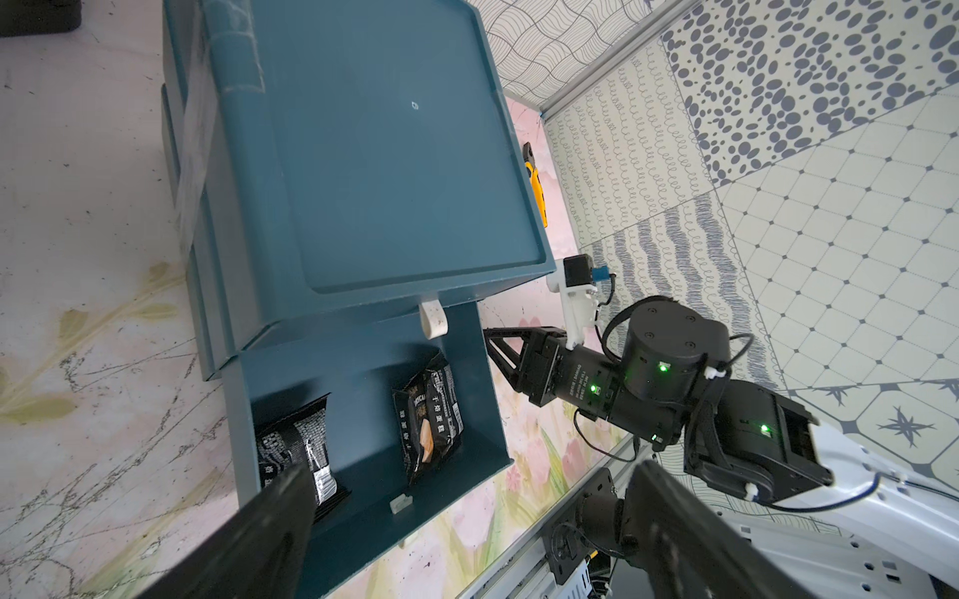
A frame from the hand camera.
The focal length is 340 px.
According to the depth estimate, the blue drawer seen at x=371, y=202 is 15 centimeters from the camera.
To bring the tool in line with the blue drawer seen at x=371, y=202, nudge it left.
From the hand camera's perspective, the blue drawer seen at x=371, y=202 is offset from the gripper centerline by 5 centimeters up.
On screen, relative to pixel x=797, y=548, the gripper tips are higher.
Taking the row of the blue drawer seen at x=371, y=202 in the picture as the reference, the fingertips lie below it.
